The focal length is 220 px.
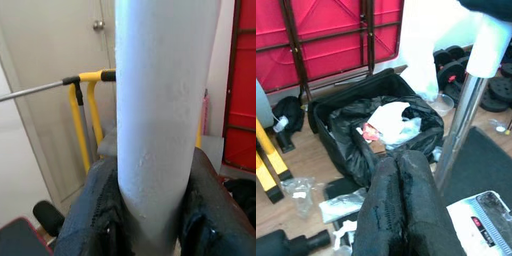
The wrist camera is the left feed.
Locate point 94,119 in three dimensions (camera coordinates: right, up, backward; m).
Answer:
(-0.160, 0.042, -1.042)

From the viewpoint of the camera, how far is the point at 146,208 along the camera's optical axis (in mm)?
64

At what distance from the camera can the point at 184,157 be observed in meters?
0.060

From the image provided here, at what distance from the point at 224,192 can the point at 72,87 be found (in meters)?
0.913

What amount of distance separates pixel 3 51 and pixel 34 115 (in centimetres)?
29.2

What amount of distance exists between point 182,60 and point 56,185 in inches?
47.54

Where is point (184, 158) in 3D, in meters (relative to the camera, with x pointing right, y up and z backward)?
(0.016, -0.008, -0.061)

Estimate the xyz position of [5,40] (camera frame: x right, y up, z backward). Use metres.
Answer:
(-0.462, 0.330, -0.799)

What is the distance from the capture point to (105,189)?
0.214 ft

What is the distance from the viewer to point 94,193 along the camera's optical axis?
0.207 ft

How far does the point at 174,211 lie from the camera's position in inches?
2.63

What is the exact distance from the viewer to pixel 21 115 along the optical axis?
0.883 m

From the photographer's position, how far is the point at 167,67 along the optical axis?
0.169ft

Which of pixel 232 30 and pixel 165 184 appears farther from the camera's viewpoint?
pixel 232 30

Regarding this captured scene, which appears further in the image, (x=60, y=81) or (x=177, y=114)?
(x=60, y=81)

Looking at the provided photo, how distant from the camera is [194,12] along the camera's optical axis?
4.7 centimetres

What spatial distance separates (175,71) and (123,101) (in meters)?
0.015

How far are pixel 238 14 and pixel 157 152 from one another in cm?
90.9

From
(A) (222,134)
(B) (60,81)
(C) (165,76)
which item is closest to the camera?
(C) (165,76)

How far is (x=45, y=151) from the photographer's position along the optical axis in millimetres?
1048

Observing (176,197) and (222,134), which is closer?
(176,197)

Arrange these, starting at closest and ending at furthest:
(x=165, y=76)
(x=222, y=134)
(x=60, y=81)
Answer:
1. (x=165, y=76)
2. (x=60, y=81)
3. (x=222, y=134)

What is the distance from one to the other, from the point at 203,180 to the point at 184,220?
13 mm
